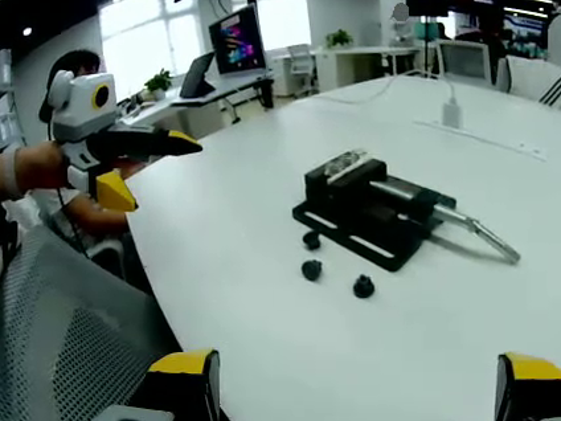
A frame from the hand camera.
I want to know how far the surface at (211, 27) is from the camera. In centimetres, please.
Answer:
92.3 cm.
What is the depth value of the surface at (405, 130) in centimetres?
Answer:
50.7 cm.
How far does the camera sit from the surface at (188, 374) in centimetres?
Answer:
8.9 cm.
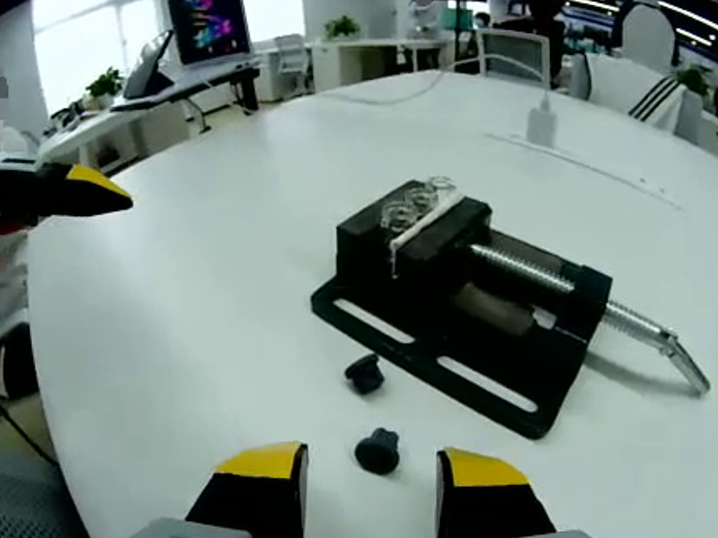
I want to know how far the surface at (115, 533) is from the camera. In centimetres, please.
Answer:
9.8 cm.
What is the depth value of the surface at (132, 475) in centimetres?
Answer:
12.4 cm.
How far does the camera sit from the surface at (227, 39) in centimetres?
Answer:
63.4 cm.
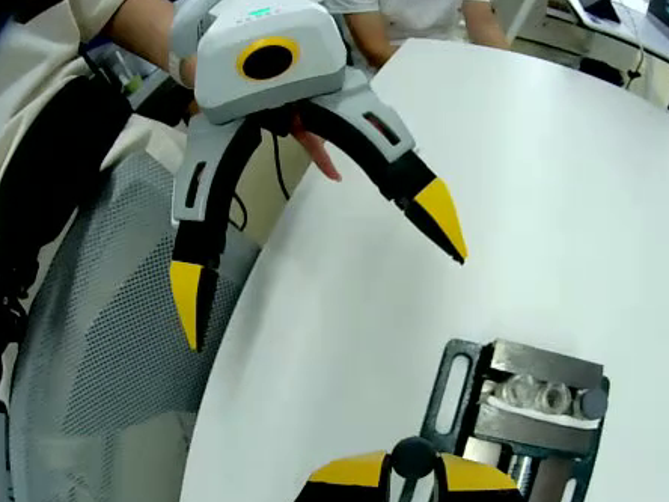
I want to know how far the surface at (494, 109) is from the camera. In centimetres, please.
Answer:
33.4 cm.
What is the depth value of the surface at (442, 279) in centimetres?
Answer:
24.0 cm.
How far does the camera sit from the surface at (372, 318) in centimetres?
Answer:
23.9 cm.
